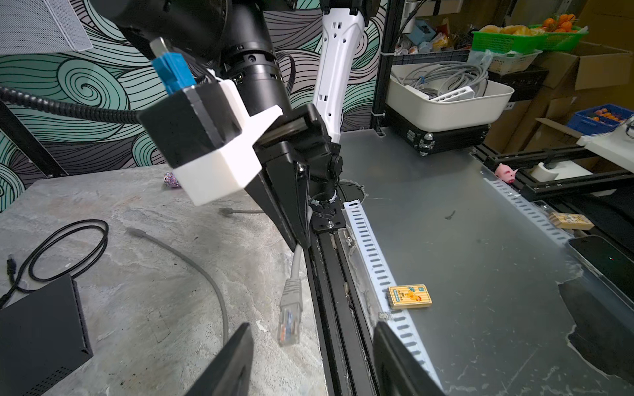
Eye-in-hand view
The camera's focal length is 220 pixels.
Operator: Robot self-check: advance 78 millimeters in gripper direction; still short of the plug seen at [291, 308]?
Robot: No.
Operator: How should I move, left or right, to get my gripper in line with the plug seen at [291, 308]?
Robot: Looks like left.
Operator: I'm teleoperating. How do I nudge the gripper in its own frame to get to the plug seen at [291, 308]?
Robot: Shift 11 millimeters left, 26 millimeters down and 33 millimeters forward.
